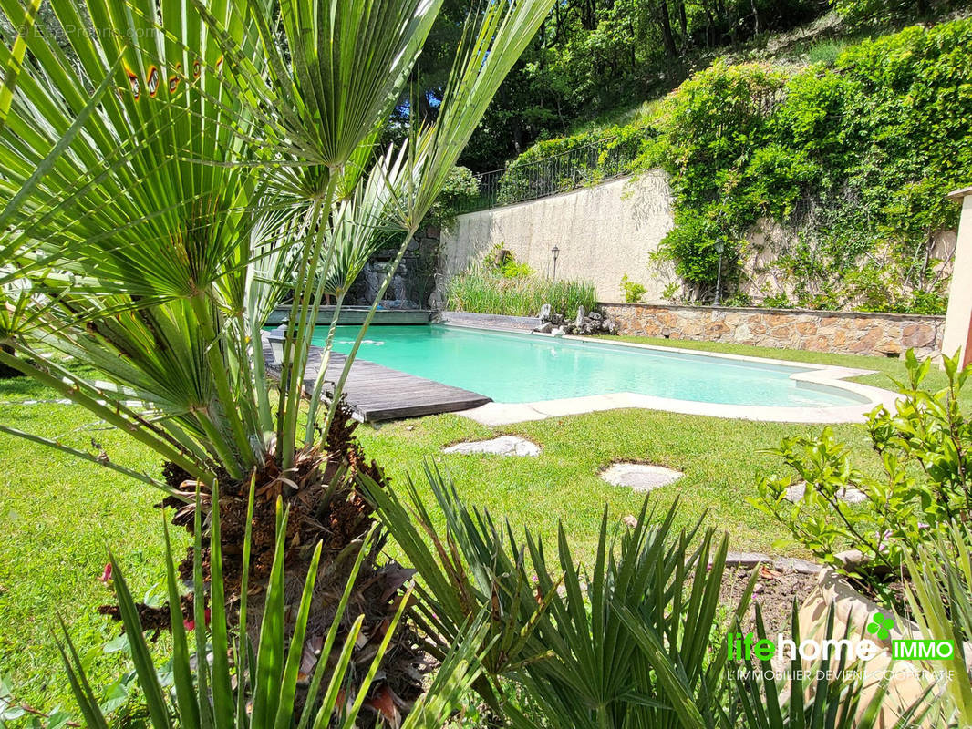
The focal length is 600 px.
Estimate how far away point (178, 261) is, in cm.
167.2
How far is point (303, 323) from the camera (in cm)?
183.9
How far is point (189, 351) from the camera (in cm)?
178.4
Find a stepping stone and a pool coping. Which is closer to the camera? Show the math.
Stepping stone: at (497, 447), depth ≈ 400.2 cm
Pool coping: at (690, 405), depth ≈ 498.5 cm
Depths: 400.2 < 498.5
Closer to the camera: stepping stone
